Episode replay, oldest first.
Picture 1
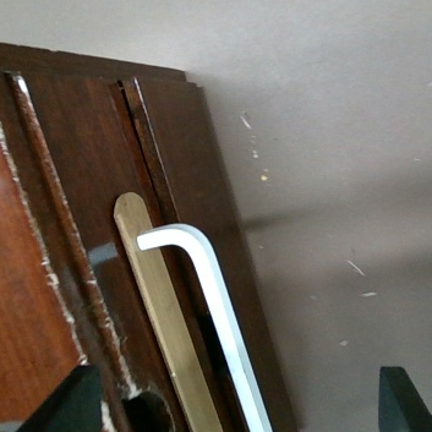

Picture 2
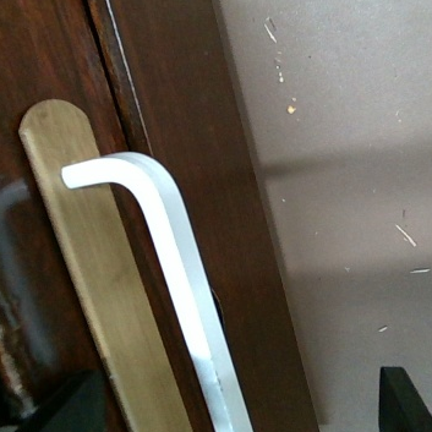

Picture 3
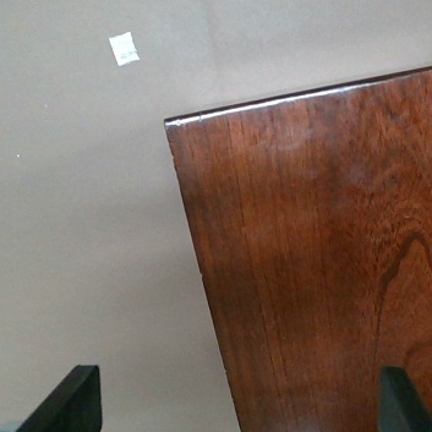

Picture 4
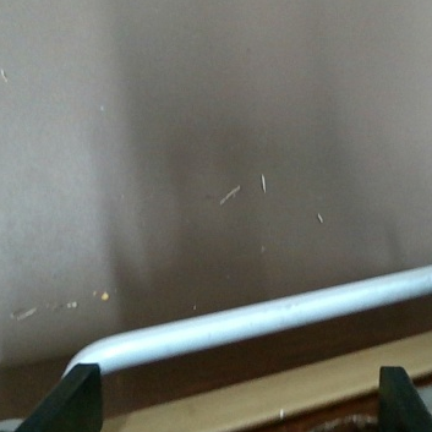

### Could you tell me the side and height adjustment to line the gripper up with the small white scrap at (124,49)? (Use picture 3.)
14.5 centimeters to the left and 19.0 centimeters up

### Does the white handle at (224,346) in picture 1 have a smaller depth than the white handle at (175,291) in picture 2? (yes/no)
No

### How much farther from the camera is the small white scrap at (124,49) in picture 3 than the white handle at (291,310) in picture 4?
31.2 centimeters

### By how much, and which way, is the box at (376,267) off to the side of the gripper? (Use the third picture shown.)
8.7 centimeters to the right

